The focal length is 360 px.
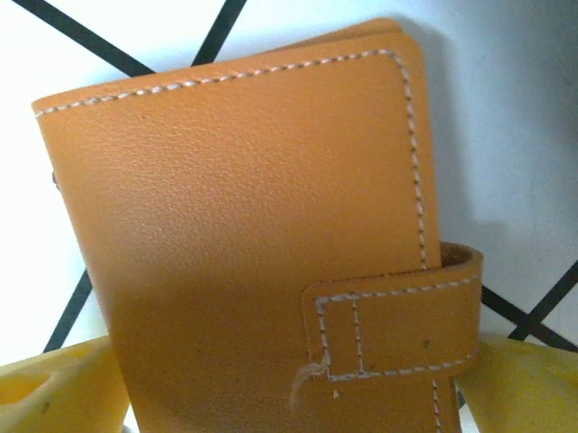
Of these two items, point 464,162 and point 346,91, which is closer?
point 346,91

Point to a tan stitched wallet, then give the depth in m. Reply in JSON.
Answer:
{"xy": [244, 208], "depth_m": 0.065}

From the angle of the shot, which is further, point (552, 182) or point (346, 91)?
point (552, 182)

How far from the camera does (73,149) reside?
6.4cm

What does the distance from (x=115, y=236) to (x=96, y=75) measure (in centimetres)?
4.0

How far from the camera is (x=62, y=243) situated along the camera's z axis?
9.1 cm

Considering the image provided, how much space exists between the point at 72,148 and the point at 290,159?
3.9 cm

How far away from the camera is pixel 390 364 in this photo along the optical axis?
6.9 centimetres

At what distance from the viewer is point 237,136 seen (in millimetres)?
62

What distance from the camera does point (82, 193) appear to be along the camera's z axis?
0.215ft

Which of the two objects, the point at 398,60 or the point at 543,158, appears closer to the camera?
the point at 398,60

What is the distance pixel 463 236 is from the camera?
3.30 inches

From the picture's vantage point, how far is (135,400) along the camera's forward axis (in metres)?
0.08

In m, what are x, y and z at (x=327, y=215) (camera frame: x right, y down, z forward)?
(0.007, -0.001, 0.065)

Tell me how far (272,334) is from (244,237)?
0.02m

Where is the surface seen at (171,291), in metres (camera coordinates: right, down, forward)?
(-0.023, 0.014, 0.070)

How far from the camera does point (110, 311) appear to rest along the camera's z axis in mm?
71

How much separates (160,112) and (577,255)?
0.317 feet
